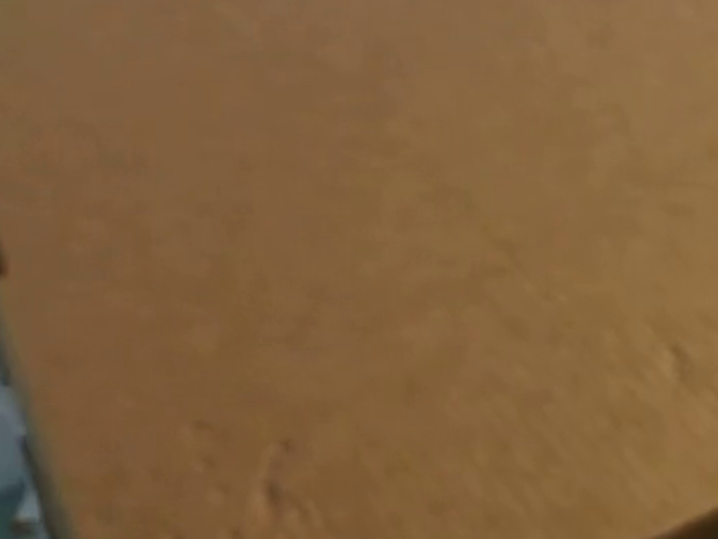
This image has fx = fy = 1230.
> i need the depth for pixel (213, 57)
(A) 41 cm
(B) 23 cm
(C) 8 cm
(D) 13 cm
(A)
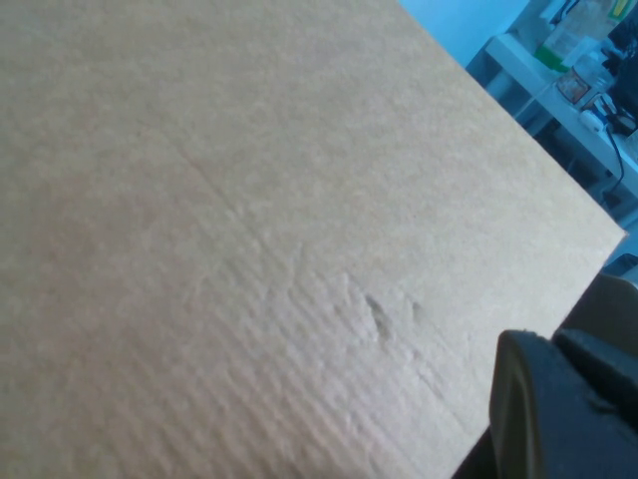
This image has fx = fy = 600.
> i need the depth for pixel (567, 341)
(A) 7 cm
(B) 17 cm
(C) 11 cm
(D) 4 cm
(C)
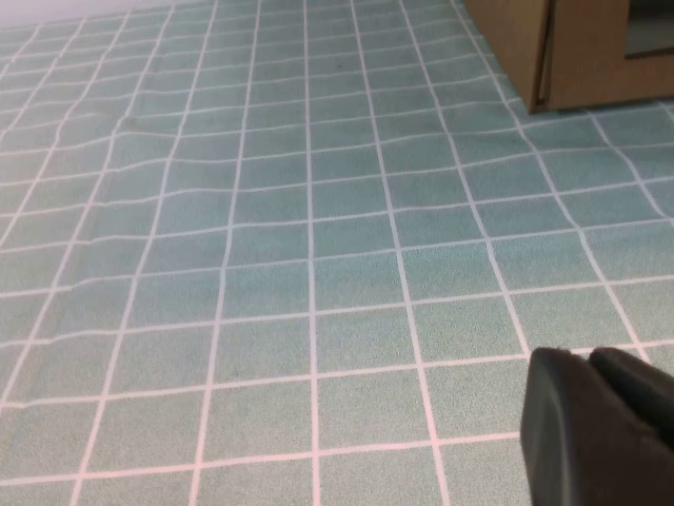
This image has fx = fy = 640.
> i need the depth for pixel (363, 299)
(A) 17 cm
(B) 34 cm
(B)
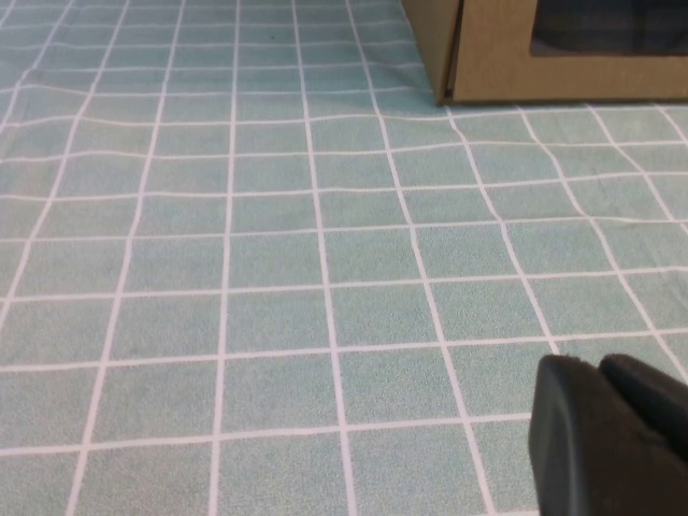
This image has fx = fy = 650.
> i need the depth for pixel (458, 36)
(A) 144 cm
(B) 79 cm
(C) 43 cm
(C)
